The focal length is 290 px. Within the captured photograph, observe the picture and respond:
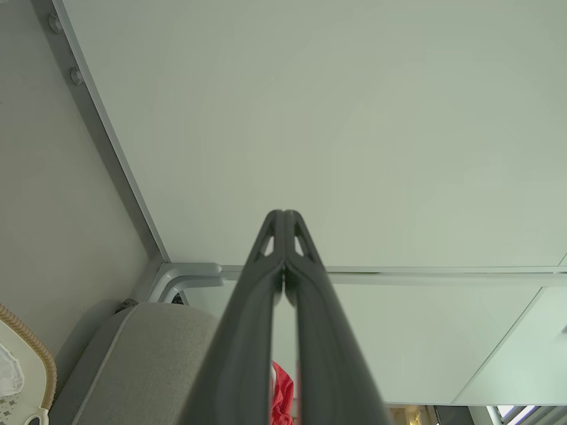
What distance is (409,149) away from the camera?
1.968 feet

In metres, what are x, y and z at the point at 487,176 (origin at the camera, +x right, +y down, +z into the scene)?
(0.436, -0.078, 0.622)

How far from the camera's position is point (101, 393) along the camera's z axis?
1.704ft

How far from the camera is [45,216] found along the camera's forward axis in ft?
1.638

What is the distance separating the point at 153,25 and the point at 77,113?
260 mm

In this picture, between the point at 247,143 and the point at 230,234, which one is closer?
the point at 247,143

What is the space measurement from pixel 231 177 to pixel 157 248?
0.400 metres

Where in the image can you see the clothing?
(282, 395)

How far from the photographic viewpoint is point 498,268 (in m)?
0.785

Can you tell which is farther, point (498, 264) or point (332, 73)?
point (498, 264)

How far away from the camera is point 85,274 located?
587 millimetres

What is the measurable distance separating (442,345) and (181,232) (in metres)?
0.962

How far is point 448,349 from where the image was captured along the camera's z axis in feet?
3.315

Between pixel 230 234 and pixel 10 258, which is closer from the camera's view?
pixel 10 258

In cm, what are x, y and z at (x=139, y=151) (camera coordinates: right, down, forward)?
(-31.7, -13.4, 63.2)

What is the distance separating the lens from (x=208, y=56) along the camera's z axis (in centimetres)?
51.3

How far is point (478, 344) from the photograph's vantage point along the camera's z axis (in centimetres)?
98.4

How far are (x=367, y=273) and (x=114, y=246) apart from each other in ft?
2.212
